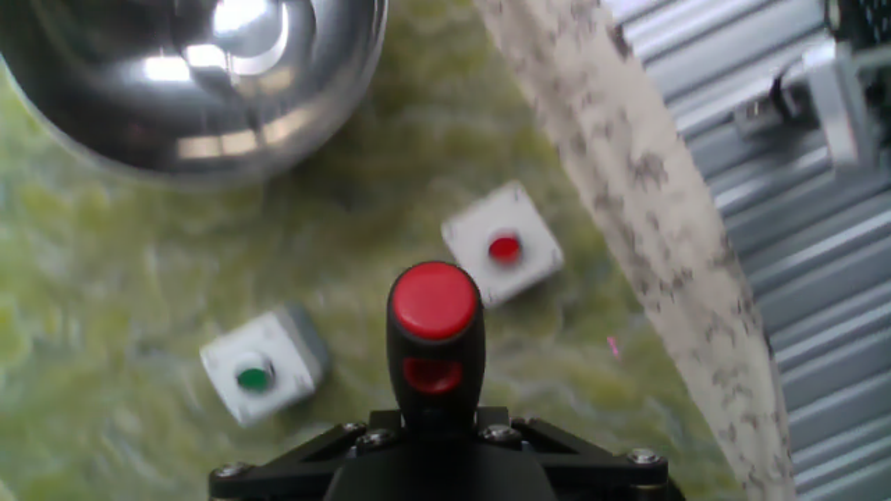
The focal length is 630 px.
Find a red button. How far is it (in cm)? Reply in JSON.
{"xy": [506, 249], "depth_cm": 47.9}
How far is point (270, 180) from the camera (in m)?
0.571
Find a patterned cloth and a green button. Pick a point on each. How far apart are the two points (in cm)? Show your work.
Patterned cloth: at (592, 95), depth: about 53.4 cm
Green button: at (255, 377), depth: about 50.4 cm
Difference across the image: about 36.1 cm
Depth difference = 53.4 - 50.4 = 3.0 cm
Total distance = sqrt(difference across the image^2 + depth difference^2) = sqrt(36.1^2 + 3.0^2) = 36.2 cm
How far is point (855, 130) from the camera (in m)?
0.377
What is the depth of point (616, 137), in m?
0.545
